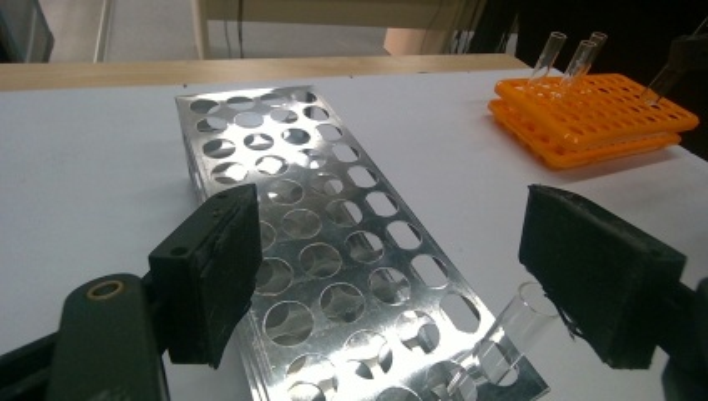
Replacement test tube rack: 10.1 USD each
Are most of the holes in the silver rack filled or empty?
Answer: Most of the holes in the silver rack are empty.
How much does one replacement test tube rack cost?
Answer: One replacement test tube rack costs 10.1 USD.
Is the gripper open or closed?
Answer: The gripper is open.
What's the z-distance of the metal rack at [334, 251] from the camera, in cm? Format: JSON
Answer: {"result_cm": 16.9}
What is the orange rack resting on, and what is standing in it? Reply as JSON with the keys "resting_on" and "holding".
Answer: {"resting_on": "white table surface", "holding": "clear glass tubes"}
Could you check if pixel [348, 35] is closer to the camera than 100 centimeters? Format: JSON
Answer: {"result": false}
